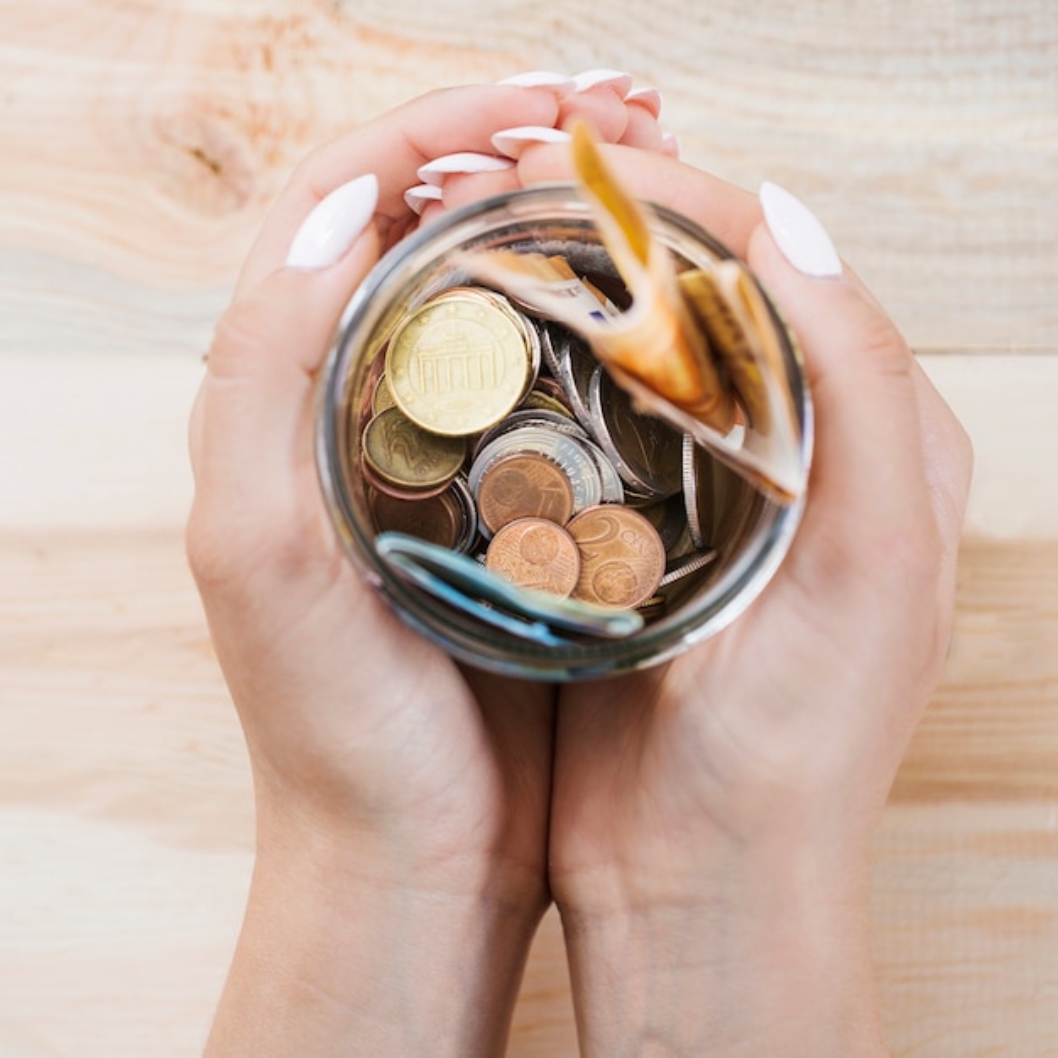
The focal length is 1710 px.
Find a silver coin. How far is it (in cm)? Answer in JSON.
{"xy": [634, 440], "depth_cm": 29.5}
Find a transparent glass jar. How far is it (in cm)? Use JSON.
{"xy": [350, 411], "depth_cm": 26.8}
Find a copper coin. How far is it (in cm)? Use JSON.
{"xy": [616, 556], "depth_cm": 29.2}
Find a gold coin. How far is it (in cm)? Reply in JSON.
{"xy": [458, 364], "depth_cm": 29.1}
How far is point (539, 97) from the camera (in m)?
0.336
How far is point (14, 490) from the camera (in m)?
0.386
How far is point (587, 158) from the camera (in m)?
0.235
